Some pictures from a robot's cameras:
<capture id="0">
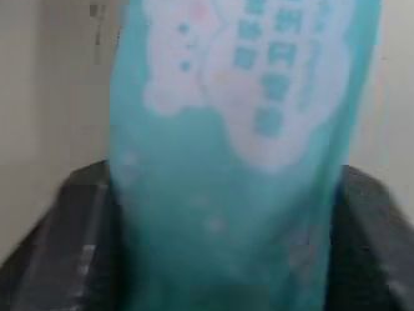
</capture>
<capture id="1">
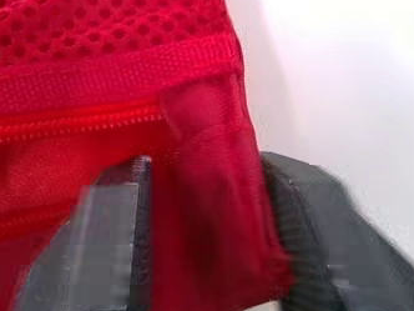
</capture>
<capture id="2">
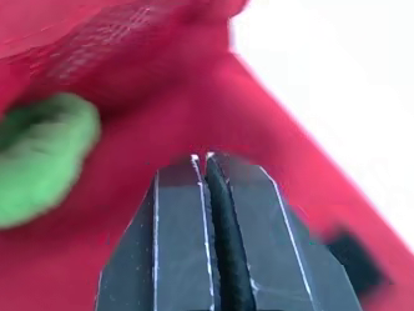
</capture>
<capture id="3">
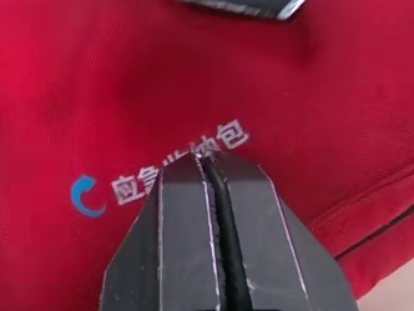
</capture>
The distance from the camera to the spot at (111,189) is 10 centimeters.
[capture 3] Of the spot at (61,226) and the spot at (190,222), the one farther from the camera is the spot at (61,226).
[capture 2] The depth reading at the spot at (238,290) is 6 centimeters.
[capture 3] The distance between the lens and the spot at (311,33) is 11 centimeters.
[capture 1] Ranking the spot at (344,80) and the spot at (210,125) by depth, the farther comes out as the spot at (344,80).
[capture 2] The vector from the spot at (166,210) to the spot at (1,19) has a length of 8 centimeters.
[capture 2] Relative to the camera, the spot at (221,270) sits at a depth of 7 centimeters.
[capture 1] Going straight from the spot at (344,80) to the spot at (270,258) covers 7 centimeters.
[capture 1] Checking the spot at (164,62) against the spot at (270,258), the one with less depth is the spot at (270,258).
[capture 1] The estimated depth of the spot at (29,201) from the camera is 10 centimeters.
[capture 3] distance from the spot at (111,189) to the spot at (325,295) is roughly 6 centimeters
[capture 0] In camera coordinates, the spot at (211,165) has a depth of 7 centimeters.
